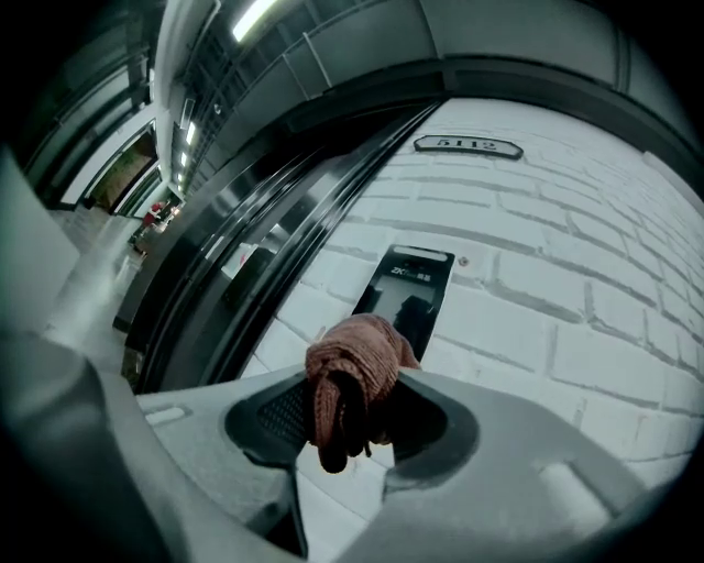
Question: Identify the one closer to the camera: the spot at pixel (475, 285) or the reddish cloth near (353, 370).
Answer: the reddish cloth near (353, 370)

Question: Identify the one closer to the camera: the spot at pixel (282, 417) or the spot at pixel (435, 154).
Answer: the spot at pixel (282, 417)

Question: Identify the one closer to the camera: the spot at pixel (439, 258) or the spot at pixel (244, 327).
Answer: the spot at pixel (439, 258)

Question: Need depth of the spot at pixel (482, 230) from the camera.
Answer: 17.5 cm

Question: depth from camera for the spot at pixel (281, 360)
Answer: 18.3 cm

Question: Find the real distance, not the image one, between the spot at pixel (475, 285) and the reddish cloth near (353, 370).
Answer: 15.3 cm

